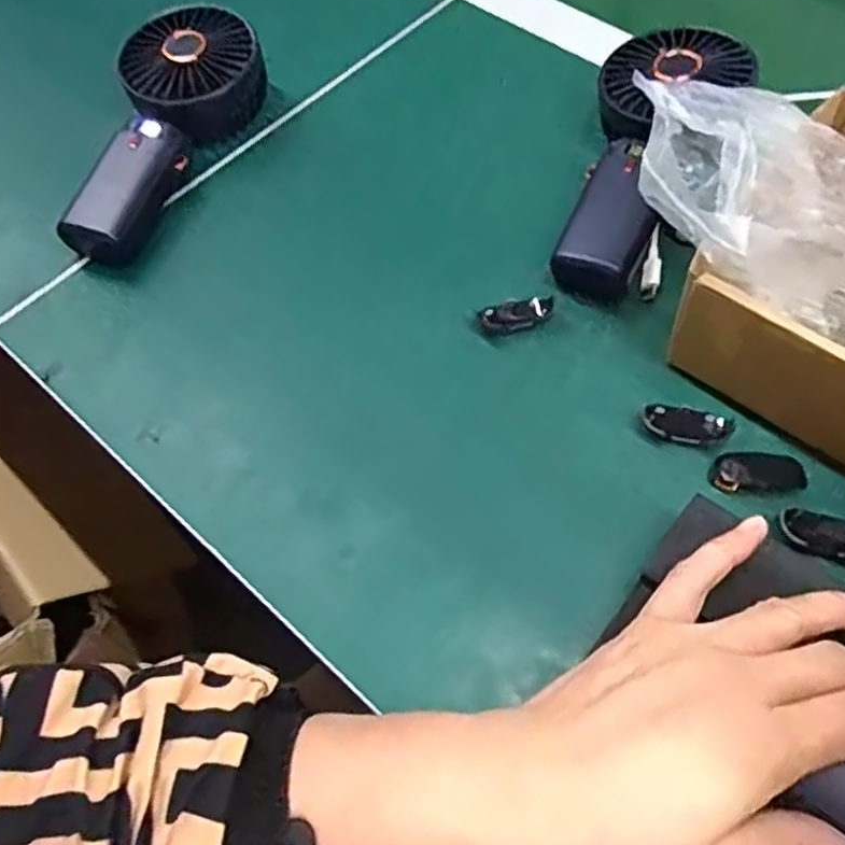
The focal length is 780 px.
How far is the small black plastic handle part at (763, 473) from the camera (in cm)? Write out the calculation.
Endpoints: (707, 472), (807, 477)
True size ≈ 4.6 cm
Apparent size = √((807 − 707)² + (477 − 472)²) = 100 px
Distance = focal length × true size / apparent size = 780 × 4.6 / 100 = 35.9 cm
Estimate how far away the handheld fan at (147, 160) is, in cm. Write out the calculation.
Endpoints: (248, 21), (62, 242)
True size ≈ 17.7 cm
Apparent size = √((248 − 62)² + (242 − 21)²) = 289 px
Distance = focal length × true size / apparent size = 780 × 17.7 / 289 = 47.8 cm
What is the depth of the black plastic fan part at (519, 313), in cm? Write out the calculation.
Endpoints: (476, 325), (554, 306)
True size ≈ 4.3 cm
Apparent size = √((554 − 476)² + (325 − 306)²) = 80 px
Distance = focal length × true size / apparent size = 780 × 4.3 / 80 = 41.9 cm
